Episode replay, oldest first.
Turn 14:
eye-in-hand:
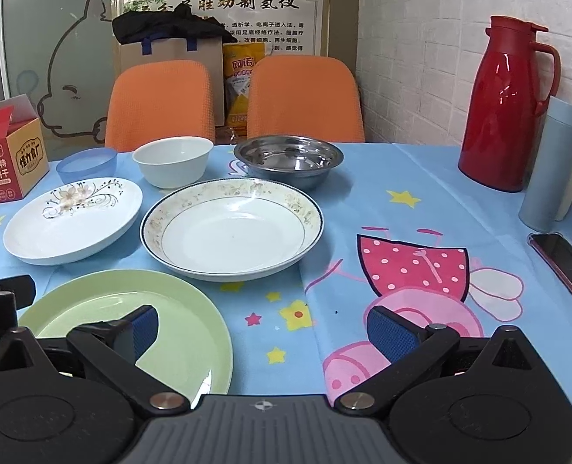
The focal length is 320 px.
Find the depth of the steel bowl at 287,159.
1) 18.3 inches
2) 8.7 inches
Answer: 1
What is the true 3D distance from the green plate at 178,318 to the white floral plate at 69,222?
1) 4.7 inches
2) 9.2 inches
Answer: 2
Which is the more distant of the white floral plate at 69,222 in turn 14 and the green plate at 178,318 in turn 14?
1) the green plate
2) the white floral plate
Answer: 2
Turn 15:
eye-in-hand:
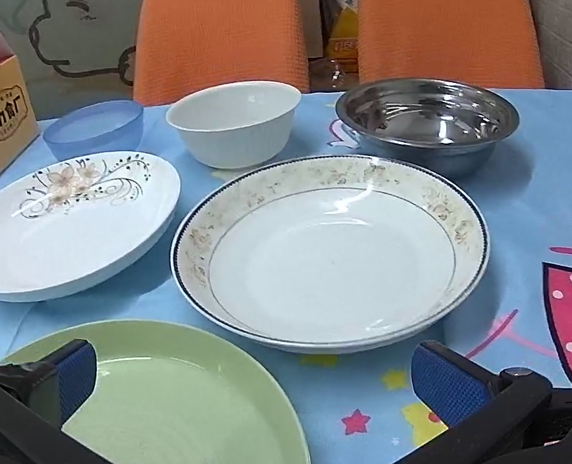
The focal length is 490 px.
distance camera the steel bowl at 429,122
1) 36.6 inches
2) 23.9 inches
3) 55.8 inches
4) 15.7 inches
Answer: 4
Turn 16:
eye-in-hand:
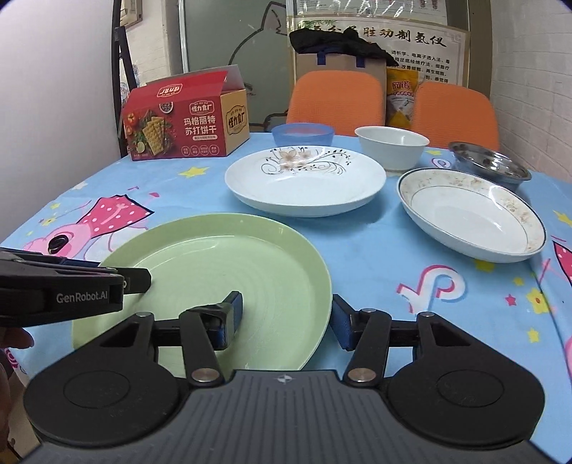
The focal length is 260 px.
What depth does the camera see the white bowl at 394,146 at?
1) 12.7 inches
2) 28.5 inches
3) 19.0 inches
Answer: 1
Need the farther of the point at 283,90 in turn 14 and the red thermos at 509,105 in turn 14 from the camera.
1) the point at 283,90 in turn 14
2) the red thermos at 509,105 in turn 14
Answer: 1
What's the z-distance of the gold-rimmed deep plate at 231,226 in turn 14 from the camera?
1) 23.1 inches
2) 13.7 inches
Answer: 2
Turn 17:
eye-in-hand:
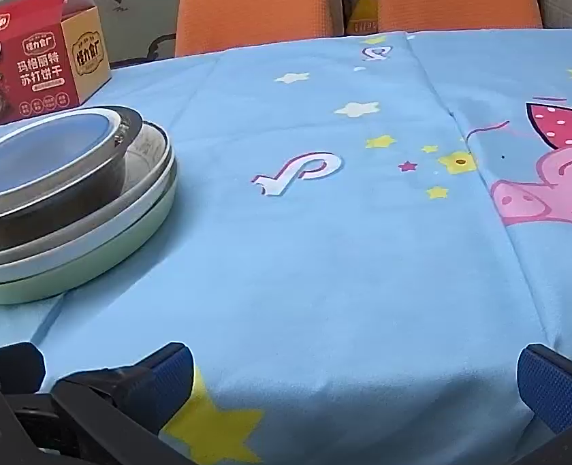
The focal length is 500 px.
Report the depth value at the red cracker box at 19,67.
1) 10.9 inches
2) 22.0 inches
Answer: 2
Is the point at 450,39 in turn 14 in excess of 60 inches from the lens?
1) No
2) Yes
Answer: 1
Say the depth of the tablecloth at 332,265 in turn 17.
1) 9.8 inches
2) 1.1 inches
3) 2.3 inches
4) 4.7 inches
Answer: 1
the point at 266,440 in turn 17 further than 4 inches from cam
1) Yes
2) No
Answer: 1
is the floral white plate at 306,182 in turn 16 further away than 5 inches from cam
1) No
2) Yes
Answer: 2
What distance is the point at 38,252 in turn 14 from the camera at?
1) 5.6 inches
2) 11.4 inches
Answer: 2
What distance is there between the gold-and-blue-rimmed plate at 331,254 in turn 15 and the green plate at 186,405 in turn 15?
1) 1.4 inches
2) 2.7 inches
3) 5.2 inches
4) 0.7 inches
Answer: 3
